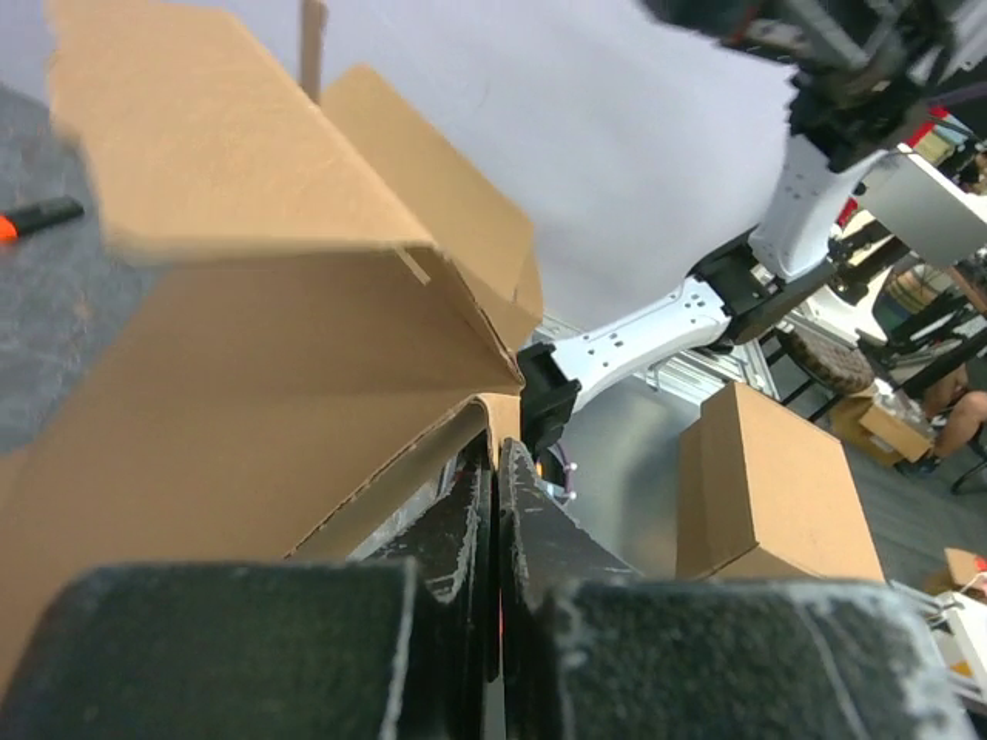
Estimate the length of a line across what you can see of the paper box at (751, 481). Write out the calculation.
Real size ~ 20.9 cm
Edge pixels: (680, 480), (853, 483)
Size in pixels = sqrt((853 - 680)**2 + (483 - 480)**2) = 173 px
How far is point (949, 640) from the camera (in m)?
0.800
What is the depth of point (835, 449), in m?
0.782
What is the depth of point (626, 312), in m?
0.896
